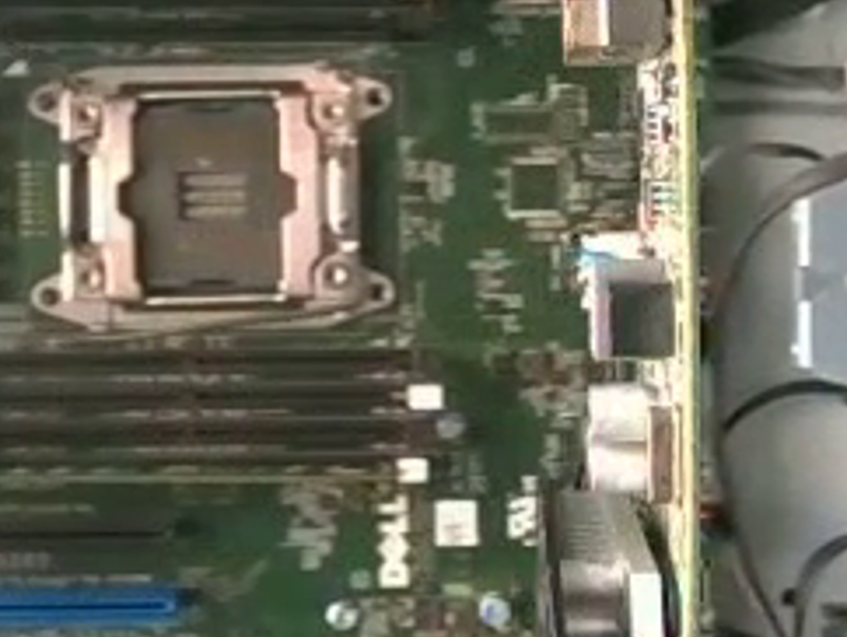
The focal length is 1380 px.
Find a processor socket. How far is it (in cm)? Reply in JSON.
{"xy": [215, 180], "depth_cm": 39.3}
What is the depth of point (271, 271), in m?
0.393
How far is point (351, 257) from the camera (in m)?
0.392
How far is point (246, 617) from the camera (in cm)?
39.6
